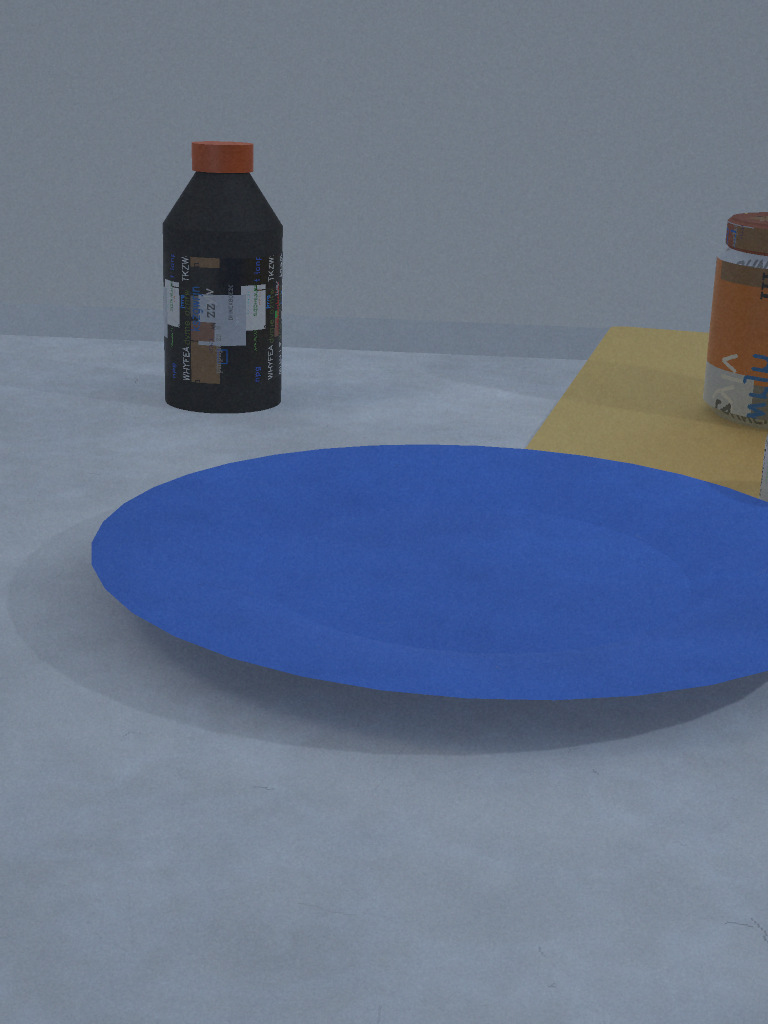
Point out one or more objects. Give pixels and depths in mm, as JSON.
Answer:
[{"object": "bottle", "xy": [222, 288], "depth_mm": 698}]

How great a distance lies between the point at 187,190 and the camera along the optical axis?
704 millimetres

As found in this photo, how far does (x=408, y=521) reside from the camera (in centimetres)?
54.2

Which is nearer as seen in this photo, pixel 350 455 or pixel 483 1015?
pixel 483 1015

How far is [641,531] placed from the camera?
535 millimetres

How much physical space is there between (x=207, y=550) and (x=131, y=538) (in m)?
0.026

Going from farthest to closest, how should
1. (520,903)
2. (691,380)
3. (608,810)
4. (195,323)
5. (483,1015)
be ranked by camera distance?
1. (691,380)
2. (195,323)
3. (608,810)
4. (520,903)
5. (483,1015)

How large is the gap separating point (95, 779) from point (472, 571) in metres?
0.176

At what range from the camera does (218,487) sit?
0.548 meters

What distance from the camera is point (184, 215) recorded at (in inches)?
27.44

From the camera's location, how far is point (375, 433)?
0.688 m

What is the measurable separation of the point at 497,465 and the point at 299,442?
11.5 centimetres

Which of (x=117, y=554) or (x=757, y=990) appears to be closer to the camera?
(x=757, y=990)

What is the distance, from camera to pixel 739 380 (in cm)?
71.2

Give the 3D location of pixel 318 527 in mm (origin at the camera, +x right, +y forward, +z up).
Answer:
(-24, 532, -6)

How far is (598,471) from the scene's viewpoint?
1.919 ft

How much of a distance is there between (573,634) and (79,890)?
185 mm

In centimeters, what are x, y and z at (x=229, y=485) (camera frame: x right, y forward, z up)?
(-5.9, 55.1, 1.0)
